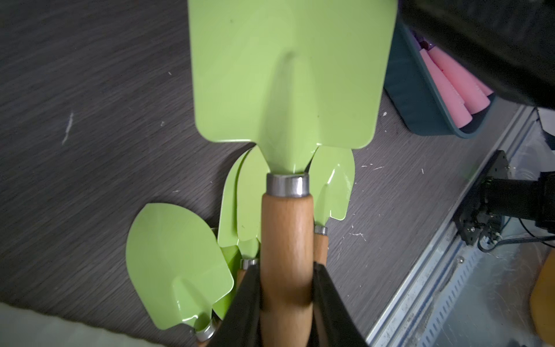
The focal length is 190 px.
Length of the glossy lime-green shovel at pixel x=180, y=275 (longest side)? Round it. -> 0.11 meters.
